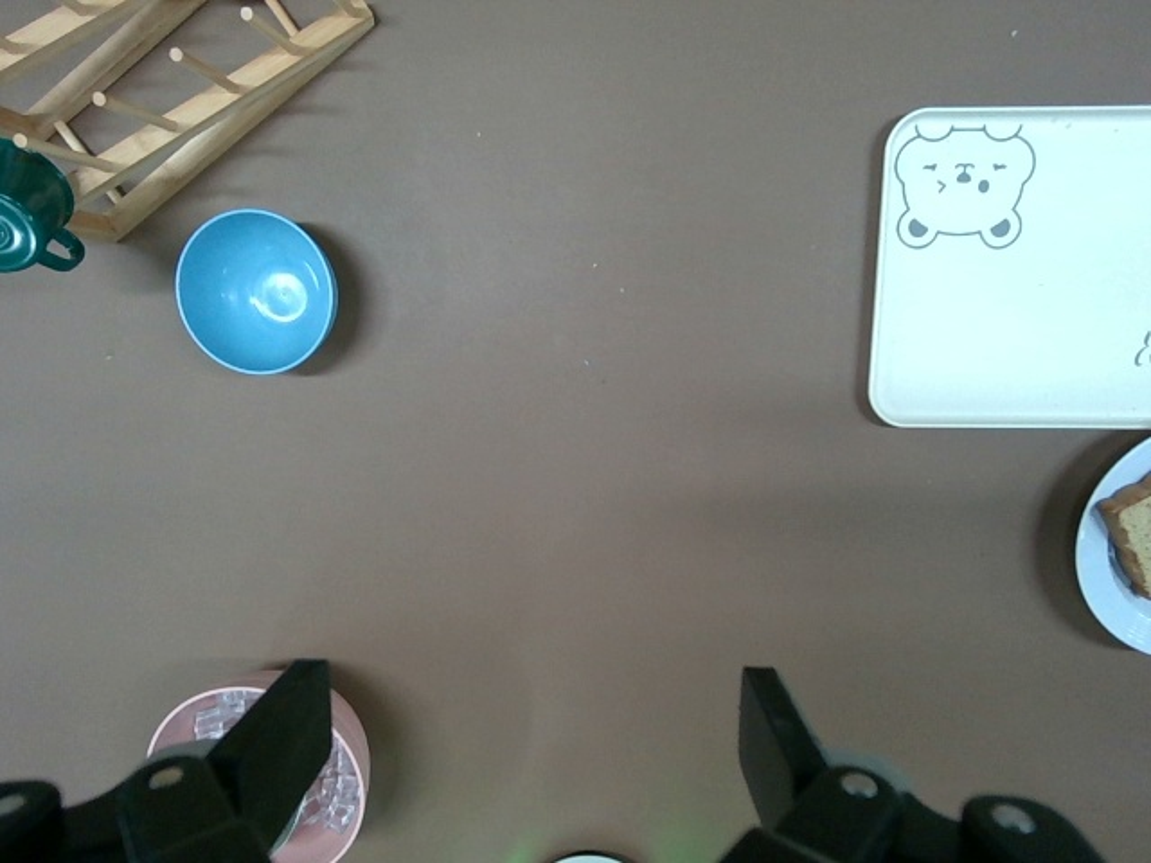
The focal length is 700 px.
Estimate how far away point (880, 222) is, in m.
0.59
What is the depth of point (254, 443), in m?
0.65
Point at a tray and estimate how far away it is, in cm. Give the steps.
Position in the image: (1013, 274)
Endpoints: (1009, 108), (1009, 425)
Size in pixels = 425 - 108 = 317 px
Physical size ≈ 26.7 cm
Depth = focal length × physical size / size in pixels = 700 × 26.7 / 317 = 59.0 cm
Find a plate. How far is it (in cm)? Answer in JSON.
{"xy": [1124, 612], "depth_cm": 61.8}
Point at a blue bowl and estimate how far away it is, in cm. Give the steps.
Position in the image: (254, 277)
Endpoints: (200, 346), (308, 238)
Size in pixels = √((308 - 200)² + (346 - 238)²) = 153 px
Physical size ≈ 13.1 cm
Depth = focal length × physical size / size in pixels = 700 × 13.1 / 153 = 59.9 cm
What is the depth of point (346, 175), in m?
0.61
